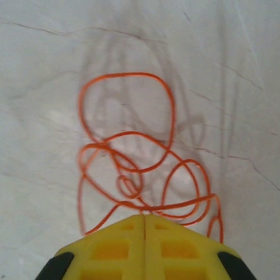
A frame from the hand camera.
Which is the more distant of point column 10, row 95 and point column 42, row 201? Answer: I'd go with point column 42, row 201.
Which is the more distant of point column 111, row 55 and point column 35, row 208? Answer: I'd go with point column 35, row 208.
Which is the more distant of point column 204, row 42 and point column 35, row 129? Answer: I'd go with point column 35, row 129.
How long would a straight line from point column 204, row 42 to point column 35, row 129 be? Give it in meters. Answer: The distance is about 0.108m.
Report the depth value at point column 20, row 68. Give it in meters. Answer: I'd estimate 0.129m.
What distance separates point column 42, row 201 from point column 10, row 95? Give it in meters. Answer: Approximately 0.077m.
